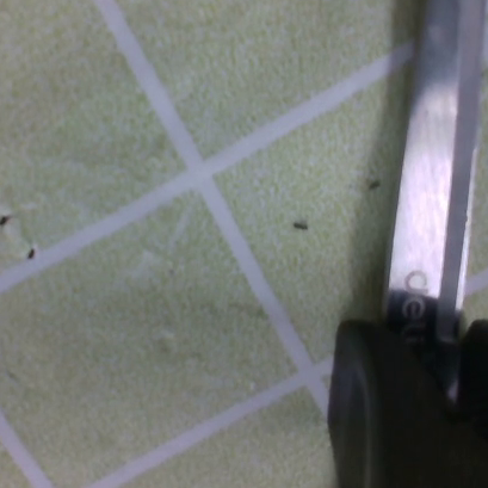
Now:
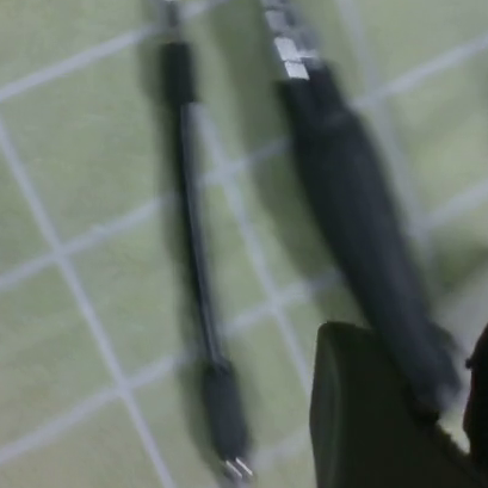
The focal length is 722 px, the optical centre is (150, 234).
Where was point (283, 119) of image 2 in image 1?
out of view
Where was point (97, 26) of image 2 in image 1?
out of view
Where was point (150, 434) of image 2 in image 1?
out of view
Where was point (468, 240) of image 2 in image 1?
out of view
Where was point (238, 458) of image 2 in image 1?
out of view
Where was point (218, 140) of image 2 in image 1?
out of view
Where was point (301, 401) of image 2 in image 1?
out of view
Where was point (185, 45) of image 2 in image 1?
out of view
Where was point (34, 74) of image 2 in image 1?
out of view
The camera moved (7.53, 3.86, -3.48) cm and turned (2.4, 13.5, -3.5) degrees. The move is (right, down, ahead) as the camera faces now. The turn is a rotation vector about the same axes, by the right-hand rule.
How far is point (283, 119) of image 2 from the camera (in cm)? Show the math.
In image 1: out of view, so can't triangulate
Depth by eye ~ 18.9 cm
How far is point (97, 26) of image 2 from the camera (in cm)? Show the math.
In image 1: out of view, so can't triangulate
Depth by eye ~ 17.2 cm
